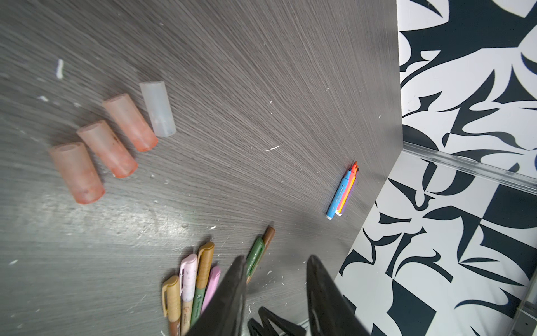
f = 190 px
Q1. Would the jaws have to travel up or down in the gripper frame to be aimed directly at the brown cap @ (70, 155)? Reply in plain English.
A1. For pointing at the brown cap @ (70, 155), the required vertical shift in the end effector's frame is up.

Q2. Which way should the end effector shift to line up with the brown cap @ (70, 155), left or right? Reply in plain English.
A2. Measured against the claw, the brown cap @ (70, 155) lies left.

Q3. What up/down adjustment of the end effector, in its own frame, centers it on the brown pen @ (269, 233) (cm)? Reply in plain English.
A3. For the arm to point straight at the brown pen @ (269, 233), its up/down shift in gripper coordinates is 13.9 cm down.

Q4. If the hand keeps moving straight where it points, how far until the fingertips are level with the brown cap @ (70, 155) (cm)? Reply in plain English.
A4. The forward distance from the fingertips along the gripper's pointing direction to the brown cap @ (70, 155) is 4.1 cm.

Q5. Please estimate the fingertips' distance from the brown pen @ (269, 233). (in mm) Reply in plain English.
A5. The separation between the fingertips and the brown pen @ (269, 233) measures 207 mm.

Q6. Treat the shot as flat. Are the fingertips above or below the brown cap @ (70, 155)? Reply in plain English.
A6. The fingertips appear below the brown cap @ (70, 155) in the shot.

